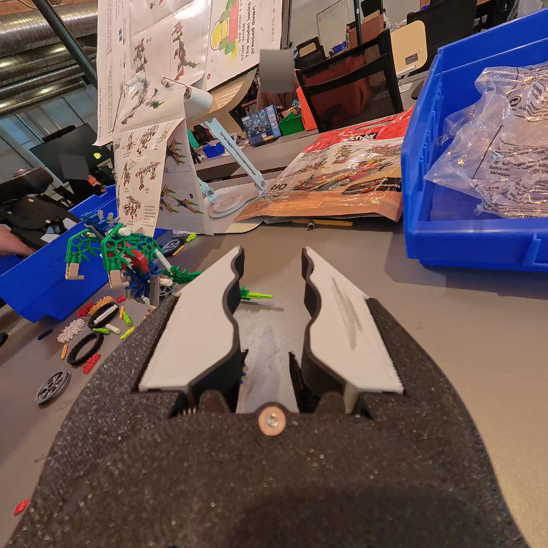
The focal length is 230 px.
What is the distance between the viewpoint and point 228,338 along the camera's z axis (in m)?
0.076

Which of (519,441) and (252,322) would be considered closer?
(519,441)

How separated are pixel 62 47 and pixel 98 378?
681.6cm

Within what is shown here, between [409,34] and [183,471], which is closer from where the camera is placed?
[183,471]

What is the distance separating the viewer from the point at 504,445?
0.112m

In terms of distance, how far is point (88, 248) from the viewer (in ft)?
0.696

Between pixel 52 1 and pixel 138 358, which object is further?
pixel 52 1

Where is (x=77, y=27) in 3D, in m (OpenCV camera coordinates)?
(-3.131, -3.933, 3.669)

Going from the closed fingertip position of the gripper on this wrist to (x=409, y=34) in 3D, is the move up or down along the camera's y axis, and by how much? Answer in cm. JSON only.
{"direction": "up", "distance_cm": 144.2}

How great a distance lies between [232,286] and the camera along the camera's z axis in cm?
10.0

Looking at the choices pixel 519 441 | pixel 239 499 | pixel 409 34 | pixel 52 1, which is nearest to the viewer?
pixel 239 499

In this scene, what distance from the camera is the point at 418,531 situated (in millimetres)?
38

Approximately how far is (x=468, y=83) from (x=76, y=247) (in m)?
0.471

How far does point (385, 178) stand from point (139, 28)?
16.21 inches

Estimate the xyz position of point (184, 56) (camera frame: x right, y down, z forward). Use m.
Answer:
(-0.112, -0.270, 0.286)

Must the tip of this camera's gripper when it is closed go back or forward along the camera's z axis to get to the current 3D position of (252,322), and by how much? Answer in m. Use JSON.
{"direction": "forward", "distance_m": 0.075}

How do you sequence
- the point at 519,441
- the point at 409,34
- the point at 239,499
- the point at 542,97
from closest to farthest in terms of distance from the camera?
1. the point at 239,499
2. the point at 519,441
3. the point at 542,97
4. the point at 409,34

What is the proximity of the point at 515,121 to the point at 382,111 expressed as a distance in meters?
1.175

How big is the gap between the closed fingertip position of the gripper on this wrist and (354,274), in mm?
104

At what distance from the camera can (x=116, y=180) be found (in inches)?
13.06

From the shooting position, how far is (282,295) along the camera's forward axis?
0.238 meters

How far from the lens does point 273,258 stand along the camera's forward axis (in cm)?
28.8

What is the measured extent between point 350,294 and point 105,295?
433 mm

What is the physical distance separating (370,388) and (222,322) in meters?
0.050

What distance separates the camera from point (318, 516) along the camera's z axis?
3.9cm

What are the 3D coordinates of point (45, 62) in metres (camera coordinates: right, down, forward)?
(-4.094, -3.797, 4.125)

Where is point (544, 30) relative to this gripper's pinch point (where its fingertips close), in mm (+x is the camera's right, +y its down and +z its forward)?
(279, -237, 85)
